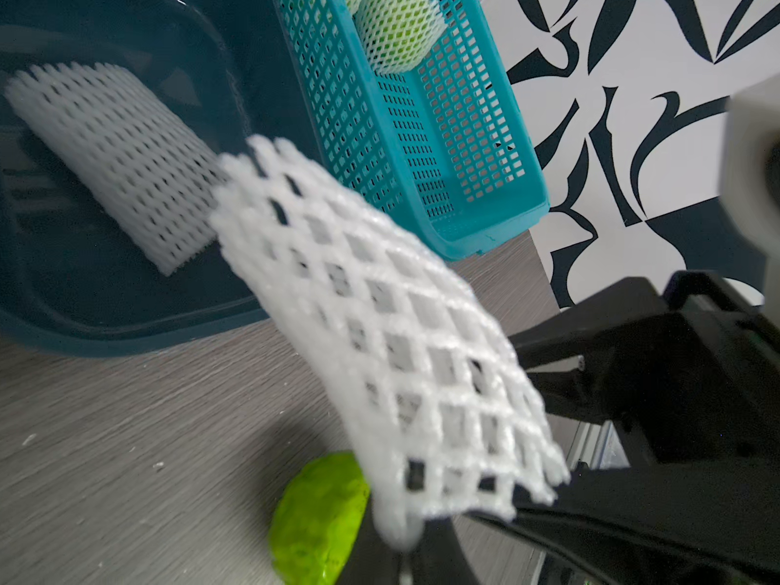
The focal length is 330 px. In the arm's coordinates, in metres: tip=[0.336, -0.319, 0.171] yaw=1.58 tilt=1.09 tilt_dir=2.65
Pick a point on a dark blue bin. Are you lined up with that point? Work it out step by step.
Dark blue bin: at (37, 263)
Spot straight below the gripper: (229, 453)
Error right in the picture ≈ -0.106 m
Error up in the picture ≈ 0.080 m
Picture right, in the arm's axes = (cos(yaw), sin(yaw)) = (cos(1.58), sin(1.58)) = (-0.009, 1.000)
Picture up, in the arm's axes = (-sin(yaw), cos(yaw)) = (-1.000, -0.009)
Move = error right × picture right + error up × picture up = -0.106 × (-0.009, 1.000) + 0.080 × (-1.000, -0.009) = (-0.079, -0.107) m
New position = tip + move = (0.336, -0.319) + (-0.079, -0.107) = (0.257, -0.426) m
Length of the move = √((-0.079)² + (-0.107)²) = 0.133 m
Lined up (within 0.02 m)? 0.133 ≥ 0.02, so no
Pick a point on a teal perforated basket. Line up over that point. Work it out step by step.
Teal perforated basket: at (424, 141)
Spot straight below the gripper: (229, 453)
Error right in the picture ≈ 0.165 m
Error up in the picture ≈ 0.333 m
Picture right, in the arm's axes = (cos(yaw), sin(yaw)) = (cos(1.58), sin(1.58)) = (-0.009, 1.000)
Picture up, in the arm's axes = (-sin(yaw), cos(yaw)) = (-1.000, -0.009)
Move = error right × picture right + error up × picture up = 0.165 × (-0.009, 1.000) + 0.333 × (-1.000, -0.009) = (-0.334, 0.162) m
New position = tip + move = (0.336, -0.319) + (-0.334, 0.162) = (0.002, -0.157) m
Length of the move = √((-0.334)² + 0.162²) = 0.371 m
Lined up to begin with (within 0.02 m)? 0.371 ≥ 0.02, so no
